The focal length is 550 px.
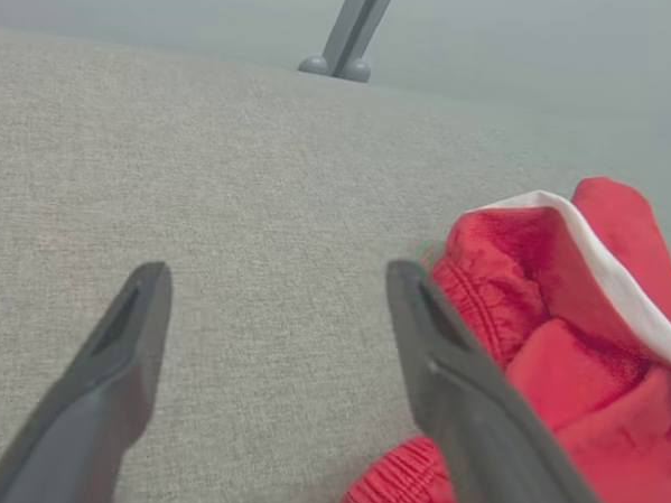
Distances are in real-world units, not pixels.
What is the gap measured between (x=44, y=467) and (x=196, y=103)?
29.1 cm

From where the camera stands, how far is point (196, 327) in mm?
215

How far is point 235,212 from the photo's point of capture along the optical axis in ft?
0.876

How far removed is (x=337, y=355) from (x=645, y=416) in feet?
0.406

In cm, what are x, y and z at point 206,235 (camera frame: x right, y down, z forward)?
(-5.9, -0.6, 24.9)

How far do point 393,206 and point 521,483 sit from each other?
0.849ft

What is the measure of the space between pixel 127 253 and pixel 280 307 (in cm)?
6.8

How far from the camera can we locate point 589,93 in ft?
3.087

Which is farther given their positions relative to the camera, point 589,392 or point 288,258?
point 288,258

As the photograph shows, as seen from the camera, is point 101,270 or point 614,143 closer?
point 101,270

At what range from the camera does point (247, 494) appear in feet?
0.606

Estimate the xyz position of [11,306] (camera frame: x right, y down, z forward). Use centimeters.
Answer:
(-11.6, 2.0, 19.0)

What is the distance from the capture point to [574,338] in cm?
24.1

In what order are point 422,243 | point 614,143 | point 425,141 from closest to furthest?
point 422,243 < point 425,141 < point 614,143

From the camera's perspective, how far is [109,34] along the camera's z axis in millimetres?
593

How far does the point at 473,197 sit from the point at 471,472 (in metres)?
0.303

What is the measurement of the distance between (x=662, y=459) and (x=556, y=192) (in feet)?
0.705

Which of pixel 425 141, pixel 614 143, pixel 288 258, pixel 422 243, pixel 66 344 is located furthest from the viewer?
pixel 614 143

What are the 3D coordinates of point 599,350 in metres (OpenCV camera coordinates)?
(0.109, 0.041, 0.240)

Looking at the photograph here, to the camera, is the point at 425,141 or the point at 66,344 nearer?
the point at 66,344

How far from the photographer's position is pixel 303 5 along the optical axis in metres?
0.650

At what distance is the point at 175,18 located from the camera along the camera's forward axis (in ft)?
1.989

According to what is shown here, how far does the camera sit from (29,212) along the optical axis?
220 millimetres
